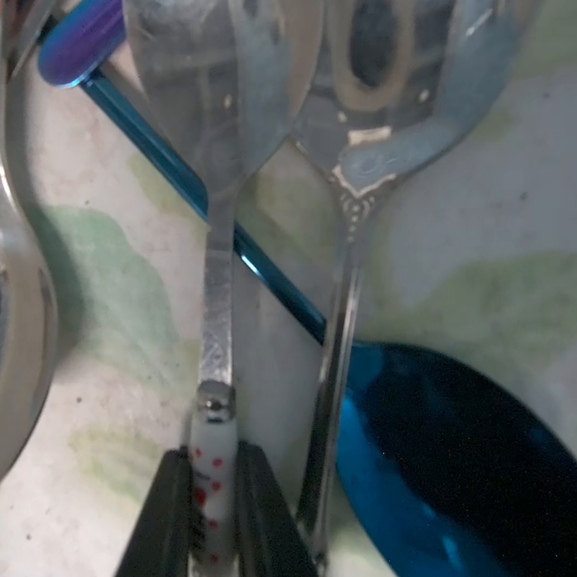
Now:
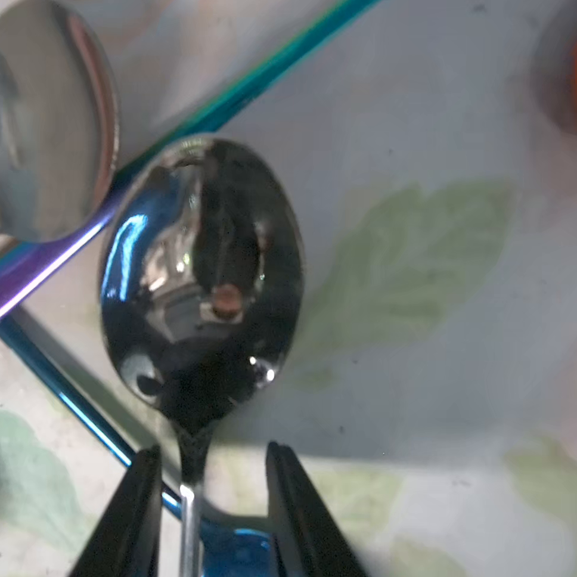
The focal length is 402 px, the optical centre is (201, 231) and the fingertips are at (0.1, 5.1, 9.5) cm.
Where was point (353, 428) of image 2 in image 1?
[539, 195]
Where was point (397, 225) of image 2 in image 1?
out of view
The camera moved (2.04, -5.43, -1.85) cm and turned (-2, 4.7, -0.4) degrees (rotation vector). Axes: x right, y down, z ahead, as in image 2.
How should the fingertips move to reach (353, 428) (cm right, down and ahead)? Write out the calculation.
Match in image 1: (539, 195)
Lens distortion: small
With the camera's turn undone = (539, 195) rotated by (2, -4.7, 0.4) degrees = (488, 186)
Parallax in y = 186 − 428 = -242 px
Pixels from centre = 186 − 231 = -45 px
Depth = (focal length × move down − pixels from centre × move ahead) ÷ parallax = (402 × (-5.43) − (-45) × (-1.85)) ÷ (-242) = (-2182.86 − 83.25) ÷ (-242) = -2266.11 ÷ (-242) = 9.4 cm
Right of the camera ≈ 3.5 cm
Down from the camera ≈ 4.2 cm
From the fingertips = (right, down, depth) − fingertips = (3.5, 4.2, 9.4) − (0.1, 5.1, 9.5) = (3.4, -0.9, -0.1) cm
Would closing now pinch that exact spot? maybe
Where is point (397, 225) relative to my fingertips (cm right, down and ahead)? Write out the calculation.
Match in image 1: out of view, so can't triangulate
Depth ≈ 8.9 cm
Right of the camera = (x − centre x) × depth ÷ focal length = (397 − 201) × 8.9 ÷ 402 = 4.3 cm
Down from the camera = (y − centre y) × depth ÷ focal length = (225 − 231) × 8.9 ÷ 402 = -0.1 cm
From the fingertips = (right, down, depth) − fingertips = (4.3, -0.1, 8.9) − (0.1, 5.1, 9.5) = (4.2, -5.2, -0.6) cm
Would closing now pinch that exact spot? no
